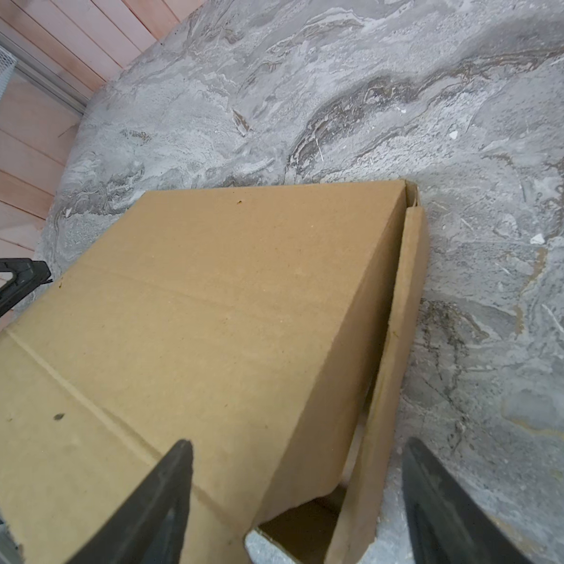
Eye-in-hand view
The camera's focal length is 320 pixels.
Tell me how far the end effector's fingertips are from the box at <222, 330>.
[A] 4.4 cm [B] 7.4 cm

[B] 7.4 cm

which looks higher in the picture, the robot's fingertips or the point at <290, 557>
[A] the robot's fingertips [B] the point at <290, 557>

[A] the robot's fingertips

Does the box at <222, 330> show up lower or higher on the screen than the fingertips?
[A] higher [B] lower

[A] higher

